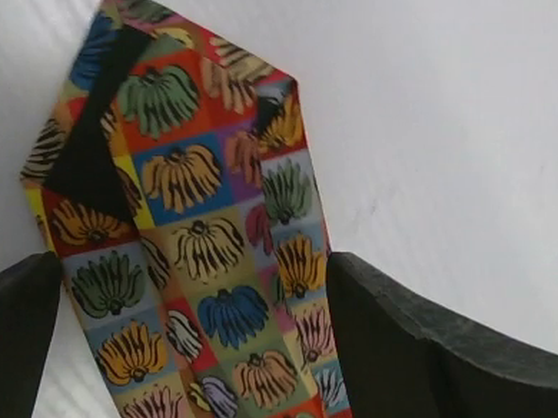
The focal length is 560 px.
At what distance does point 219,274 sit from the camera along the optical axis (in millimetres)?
148

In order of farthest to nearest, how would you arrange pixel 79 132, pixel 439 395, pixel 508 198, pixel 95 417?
1. pixel 508 198
2. pixel 95 417
3. pixel 79 132
4. pixel 439 395

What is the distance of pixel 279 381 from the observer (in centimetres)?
16.1

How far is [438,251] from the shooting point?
0.18 m

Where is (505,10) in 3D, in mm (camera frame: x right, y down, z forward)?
(68, -60, 177)

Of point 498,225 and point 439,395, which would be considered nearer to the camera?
point 439,395

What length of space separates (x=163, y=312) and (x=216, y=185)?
1.48 inches

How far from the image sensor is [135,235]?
5.54 inches

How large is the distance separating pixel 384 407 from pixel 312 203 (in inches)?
2.48

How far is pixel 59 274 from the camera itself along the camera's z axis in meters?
0.14

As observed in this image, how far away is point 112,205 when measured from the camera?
0.14m

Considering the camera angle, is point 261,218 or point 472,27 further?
point 472,27

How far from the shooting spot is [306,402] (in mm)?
166

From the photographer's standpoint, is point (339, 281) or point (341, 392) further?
point (341, 392)

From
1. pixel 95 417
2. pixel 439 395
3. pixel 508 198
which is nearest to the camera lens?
pixel 439 395

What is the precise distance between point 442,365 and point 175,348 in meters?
0.09

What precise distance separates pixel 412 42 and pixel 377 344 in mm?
97

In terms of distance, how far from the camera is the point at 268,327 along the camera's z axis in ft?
0.51

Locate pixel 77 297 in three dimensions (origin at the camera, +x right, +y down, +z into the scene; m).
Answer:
(-0.052, 0.023, 0.140)

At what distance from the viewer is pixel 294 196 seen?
0.496 ft

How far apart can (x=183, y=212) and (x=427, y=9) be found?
3.67 inches

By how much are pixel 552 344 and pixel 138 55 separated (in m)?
0.17

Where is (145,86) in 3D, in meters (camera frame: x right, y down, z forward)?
(-0.032, -0.030, 0.132)
